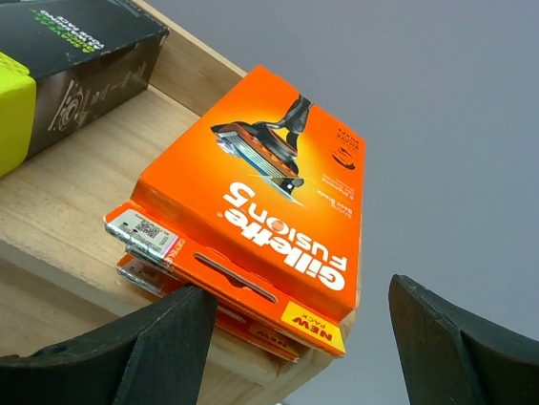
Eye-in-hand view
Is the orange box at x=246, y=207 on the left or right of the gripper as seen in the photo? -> Left, judging by the image.
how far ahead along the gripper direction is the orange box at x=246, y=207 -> 2.9 cm ahead.
